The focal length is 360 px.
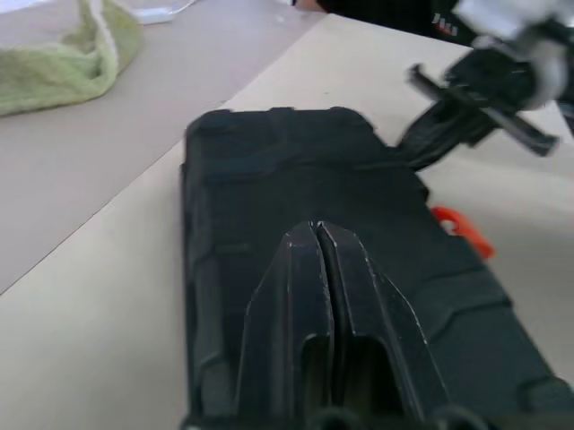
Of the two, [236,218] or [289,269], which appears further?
[236,218]

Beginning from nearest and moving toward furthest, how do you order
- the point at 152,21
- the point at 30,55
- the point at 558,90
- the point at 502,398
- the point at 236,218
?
the point at 502,398
the point at 236,218
the point at 558,90
the point at 30,55
the point at 152,21

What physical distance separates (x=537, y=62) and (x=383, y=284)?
23.1 centimetres

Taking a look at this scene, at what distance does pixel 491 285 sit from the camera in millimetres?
164

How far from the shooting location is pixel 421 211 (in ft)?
0.638

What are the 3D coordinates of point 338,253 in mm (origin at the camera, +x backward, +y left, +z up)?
(-71, -10, -8)

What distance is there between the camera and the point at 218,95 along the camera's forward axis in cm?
35.9

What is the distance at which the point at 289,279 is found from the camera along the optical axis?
0.216 feet

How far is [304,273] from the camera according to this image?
6.7 cm

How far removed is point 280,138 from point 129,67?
0.825 ft

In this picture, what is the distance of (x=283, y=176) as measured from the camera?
0.648 ft

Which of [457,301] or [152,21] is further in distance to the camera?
[152,21]

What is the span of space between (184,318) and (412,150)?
190 millimetres

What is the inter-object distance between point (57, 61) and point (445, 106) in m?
0.317

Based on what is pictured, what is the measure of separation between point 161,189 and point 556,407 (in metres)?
0.238

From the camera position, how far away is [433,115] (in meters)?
0.250

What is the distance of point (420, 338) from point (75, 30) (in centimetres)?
49.1

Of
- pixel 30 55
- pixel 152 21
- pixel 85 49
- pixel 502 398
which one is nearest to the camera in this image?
pixel 502 398

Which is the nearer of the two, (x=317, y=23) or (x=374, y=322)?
(x=374, y=322)

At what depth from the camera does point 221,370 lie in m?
0.123

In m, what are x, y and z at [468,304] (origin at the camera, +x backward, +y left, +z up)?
(-0.155, -0.080, -0.039)

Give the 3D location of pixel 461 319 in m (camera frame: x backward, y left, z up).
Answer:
(-0.149, -0.075, -0.044)

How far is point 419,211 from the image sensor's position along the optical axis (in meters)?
0.194
